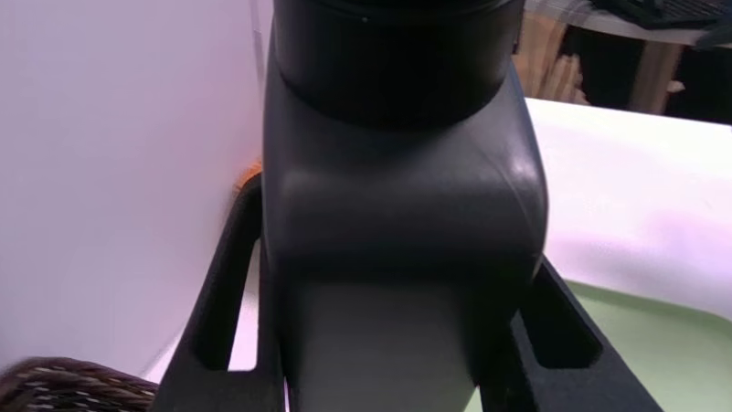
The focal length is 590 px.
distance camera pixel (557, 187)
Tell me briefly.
Measured from the camera, pixel (557, 187) is 668 millimetres away.
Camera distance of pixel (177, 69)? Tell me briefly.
Pixel (177, 69) is at a depth of 415 millimetres.
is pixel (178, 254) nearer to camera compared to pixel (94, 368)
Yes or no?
No.
